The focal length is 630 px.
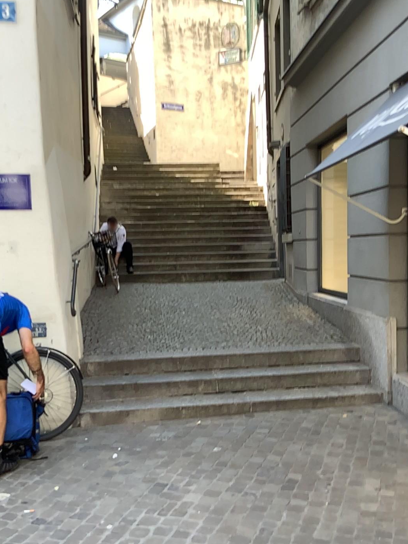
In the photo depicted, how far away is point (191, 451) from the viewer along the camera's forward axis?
14.4ft

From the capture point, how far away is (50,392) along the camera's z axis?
487 centimetres

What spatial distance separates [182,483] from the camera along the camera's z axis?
152 inches

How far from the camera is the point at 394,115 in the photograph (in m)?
3.48

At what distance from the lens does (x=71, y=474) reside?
4.06 metres

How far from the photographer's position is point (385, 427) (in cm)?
471

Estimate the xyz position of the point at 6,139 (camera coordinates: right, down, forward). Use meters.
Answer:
(-1.53, -1.03, 4.94)

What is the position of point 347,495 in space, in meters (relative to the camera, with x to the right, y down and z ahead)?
(0.83, 1.30, 3.58)

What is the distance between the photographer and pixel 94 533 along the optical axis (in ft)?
10.7

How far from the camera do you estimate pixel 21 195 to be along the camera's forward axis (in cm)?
498

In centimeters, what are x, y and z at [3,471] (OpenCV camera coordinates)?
(-133, 132, 414)

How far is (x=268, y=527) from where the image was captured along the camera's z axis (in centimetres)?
324
